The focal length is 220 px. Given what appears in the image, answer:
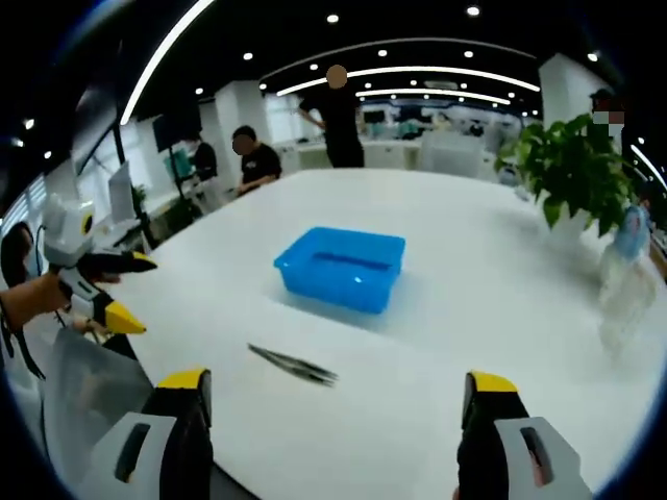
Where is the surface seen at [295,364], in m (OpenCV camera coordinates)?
(-0.047, 0.114, 0.230)

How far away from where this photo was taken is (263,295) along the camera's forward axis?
0.34m

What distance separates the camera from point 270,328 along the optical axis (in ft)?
0.91

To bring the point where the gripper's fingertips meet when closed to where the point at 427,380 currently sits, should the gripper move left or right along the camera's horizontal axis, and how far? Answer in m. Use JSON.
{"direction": "right", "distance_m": 0.091}

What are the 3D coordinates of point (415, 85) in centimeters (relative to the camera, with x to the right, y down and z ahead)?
(180.7, -410.7, 359.8)

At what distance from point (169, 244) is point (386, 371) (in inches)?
30.27

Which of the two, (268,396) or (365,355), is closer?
(268,396)

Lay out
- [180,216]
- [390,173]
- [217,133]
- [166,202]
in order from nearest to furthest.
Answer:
[390,173], [166,202], [180,216], [217,133]

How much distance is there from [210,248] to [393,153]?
2309mm

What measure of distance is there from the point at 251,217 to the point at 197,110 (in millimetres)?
1653

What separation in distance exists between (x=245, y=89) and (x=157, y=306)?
409.1 centimetres

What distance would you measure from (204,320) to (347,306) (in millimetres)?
225

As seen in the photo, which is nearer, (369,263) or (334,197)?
(369,263)

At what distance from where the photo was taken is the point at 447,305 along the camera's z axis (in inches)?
10.71

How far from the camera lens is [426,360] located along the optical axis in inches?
8.38

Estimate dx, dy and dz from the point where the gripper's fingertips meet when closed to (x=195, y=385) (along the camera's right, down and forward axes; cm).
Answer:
(-6.9, -0.6, -5.1)

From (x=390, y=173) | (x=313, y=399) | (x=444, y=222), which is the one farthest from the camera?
(x=390, y=173)

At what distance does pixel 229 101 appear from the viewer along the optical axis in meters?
2.68

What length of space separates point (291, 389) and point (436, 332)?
18.0cm

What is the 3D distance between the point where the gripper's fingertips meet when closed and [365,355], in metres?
0.12

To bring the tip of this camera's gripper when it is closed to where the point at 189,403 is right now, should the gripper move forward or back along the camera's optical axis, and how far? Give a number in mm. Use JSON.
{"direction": "back", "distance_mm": 65}

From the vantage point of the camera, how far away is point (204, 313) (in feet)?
1.02

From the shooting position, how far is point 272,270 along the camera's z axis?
390mm

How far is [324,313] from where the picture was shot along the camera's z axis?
0.29 m

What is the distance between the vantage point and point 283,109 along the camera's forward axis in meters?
4.02

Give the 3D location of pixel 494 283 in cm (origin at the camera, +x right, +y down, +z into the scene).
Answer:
(25.4, 3.2, 29.0)

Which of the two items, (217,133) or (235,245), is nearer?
(235,245)
